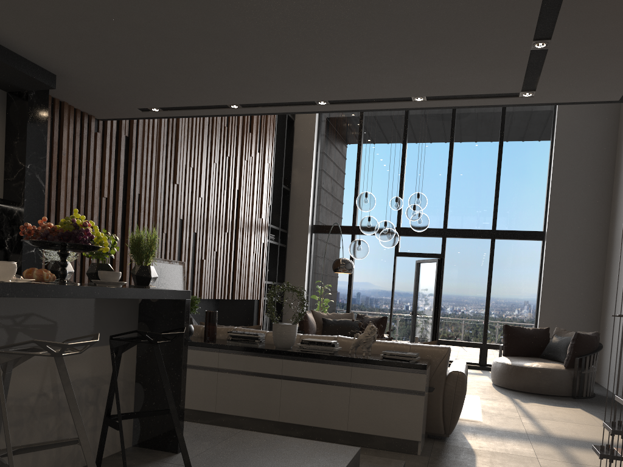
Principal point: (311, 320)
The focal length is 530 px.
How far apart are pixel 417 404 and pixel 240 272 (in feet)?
15.5

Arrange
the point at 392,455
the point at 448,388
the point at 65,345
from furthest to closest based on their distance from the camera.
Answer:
1. the point at 448,388
2. the point at 392,455
3. the point at 65,345

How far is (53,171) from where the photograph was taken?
442 centimetres

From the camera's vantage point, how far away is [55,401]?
2.44 meters

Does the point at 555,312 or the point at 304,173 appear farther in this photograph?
the point at 304,173

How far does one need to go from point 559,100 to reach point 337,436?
2952 mm

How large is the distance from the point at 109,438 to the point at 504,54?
10.2 feet

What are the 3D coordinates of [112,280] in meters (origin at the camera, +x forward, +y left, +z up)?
(2.43, 0.91, 0.18)

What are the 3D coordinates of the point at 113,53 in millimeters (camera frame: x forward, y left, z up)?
(3449, 1283, 1730)

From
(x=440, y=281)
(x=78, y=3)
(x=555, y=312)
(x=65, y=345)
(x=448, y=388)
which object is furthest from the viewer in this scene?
(x=440, y=281)

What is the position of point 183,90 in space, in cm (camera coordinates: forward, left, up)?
(403, 97, 174)

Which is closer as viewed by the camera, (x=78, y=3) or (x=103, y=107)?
(x=78, y=3)

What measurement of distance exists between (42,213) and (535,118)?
8434 mm

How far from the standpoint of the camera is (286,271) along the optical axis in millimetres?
10530

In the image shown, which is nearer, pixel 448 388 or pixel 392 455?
pixel 392 455

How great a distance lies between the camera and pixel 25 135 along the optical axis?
3987mm

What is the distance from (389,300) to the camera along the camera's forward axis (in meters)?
10.2

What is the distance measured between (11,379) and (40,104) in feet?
9.19

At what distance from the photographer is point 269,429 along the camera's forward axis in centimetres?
441

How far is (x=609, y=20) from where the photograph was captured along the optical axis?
2.67 meters

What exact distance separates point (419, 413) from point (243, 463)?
166 cm

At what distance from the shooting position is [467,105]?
3.95 m

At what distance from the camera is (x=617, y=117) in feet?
28.8
